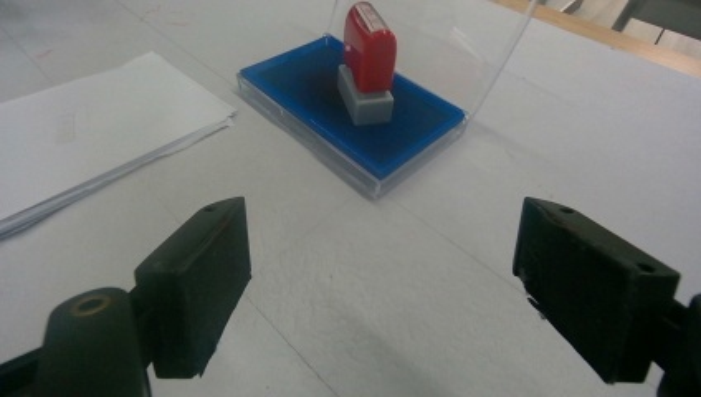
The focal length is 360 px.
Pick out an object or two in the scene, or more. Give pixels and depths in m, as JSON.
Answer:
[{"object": "paper", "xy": [98, 124], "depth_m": 0.220}, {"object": "stamp", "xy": [367, 63], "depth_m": 0.193}]

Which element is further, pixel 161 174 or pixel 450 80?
pixel 450 80

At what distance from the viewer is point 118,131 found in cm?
21.8

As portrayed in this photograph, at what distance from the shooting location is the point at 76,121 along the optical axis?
0.728ft

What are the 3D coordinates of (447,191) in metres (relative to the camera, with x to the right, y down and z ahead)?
(0.057, -0.004, 0.211)

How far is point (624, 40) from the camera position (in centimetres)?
39.5

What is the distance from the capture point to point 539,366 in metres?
0.152

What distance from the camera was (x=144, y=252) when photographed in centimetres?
17.2

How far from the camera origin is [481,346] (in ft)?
0.511

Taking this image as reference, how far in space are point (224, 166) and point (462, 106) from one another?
171 mm

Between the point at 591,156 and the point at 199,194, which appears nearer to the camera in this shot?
the point at 199,194

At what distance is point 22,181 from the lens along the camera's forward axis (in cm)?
18.9

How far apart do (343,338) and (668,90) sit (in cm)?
34.3

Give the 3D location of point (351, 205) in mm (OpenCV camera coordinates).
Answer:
(1, 4, 199)

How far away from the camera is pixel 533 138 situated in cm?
24.6

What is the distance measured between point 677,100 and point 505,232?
22.9 cm

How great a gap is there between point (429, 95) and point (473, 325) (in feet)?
0.483
